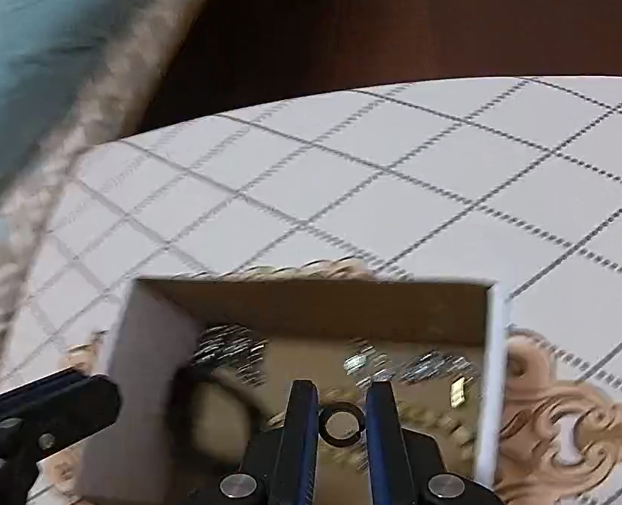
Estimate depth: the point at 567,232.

22.5 cm from the camera.

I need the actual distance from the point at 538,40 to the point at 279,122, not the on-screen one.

Straight line: 85.4 cm.

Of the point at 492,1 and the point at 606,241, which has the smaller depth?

The point at 606,241 is closest.

